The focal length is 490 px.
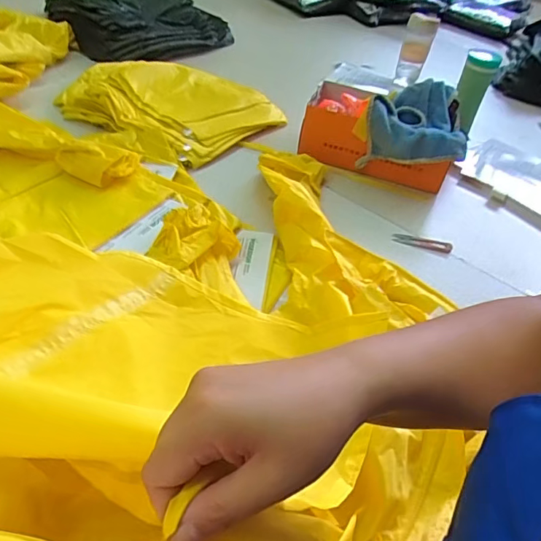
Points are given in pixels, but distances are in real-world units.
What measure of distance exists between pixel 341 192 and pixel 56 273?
24.31 inches

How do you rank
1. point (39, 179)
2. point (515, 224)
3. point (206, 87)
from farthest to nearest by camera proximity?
point (206, 87), point (515, 224), point (39, 179)

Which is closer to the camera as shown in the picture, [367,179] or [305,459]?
[305,459]

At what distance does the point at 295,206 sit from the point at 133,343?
375 mm

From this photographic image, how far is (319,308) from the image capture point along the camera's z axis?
0.626 meters

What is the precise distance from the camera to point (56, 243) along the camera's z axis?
57.5cm

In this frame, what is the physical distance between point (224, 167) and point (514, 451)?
85.5 centimetres

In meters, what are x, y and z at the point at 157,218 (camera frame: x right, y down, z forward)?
(-0.179, -0.083, 0.779)

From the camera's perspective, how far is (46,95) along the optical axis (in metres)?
1.140

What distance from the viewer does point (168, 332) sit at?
59.1 cm

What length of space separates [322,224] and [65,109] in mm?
654

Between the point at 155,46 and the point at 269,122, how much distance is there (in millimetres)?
441

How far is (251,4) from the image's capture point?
218.8 centimetres

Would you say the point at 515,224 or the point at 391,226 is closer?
the point at 391,226

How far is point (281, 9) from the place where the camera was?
211.3cm

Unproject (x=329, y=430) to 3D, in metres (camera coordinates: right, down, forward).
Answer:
(0.028, 0.076, 0.234)

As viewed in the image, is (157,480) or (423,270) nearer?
(157,480)

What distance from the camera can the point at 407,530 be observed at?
0.448 meters

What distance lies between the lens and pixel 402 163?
1.017m

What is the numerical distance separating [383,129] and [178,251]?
0.581 meters

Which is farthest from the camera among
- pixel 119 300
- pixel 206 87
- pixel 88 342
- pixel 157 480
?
pixel 206 87

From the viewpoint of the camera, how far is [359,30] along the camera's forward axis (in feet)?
7.623

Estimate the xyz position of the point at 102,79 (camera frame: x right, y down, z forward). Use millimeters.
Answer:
(-385, -438, 1124)
